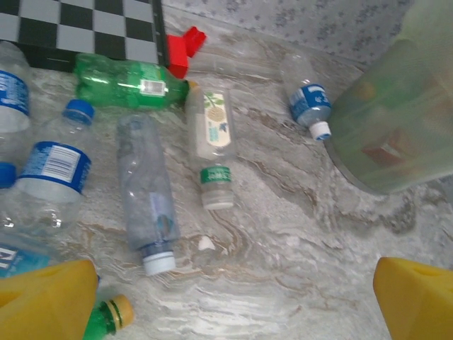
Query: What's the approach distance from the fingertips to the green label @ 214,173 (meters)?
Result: Estimated 0.244 meters.
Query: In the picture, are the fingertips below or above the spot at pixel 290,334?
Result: The fingertips appear above the spot at pixel 290,334 in the picture.
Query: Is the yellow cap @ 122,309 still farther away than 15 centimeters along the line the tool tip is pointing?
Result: No.
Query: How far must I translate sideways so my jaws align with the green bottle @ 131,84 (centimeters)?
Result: 12.5 centimeters to the left or so.
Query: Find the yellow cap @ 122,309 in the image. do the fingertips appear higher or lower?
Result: The fingertips are higher in the image.
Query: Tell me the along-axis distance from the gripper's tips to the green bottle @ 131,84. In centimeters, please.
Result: That'd be 27.9 centimeters.
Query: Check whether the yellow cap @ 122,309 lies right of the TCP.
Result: No.
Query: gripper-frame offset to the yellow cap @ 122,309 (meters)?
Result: The hand-frame displacement from the fingertips to the yellow cap @ 122,309 is 0.104 meters to the left, 0.158 meters down and 0.107 meters forward.
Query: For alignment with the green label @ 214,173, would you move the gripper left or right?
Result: Left!
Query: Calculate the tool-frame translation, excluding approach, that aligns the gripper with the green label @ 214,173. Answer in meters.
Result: Go 0.023 meters to the left and 0.082 meters down.
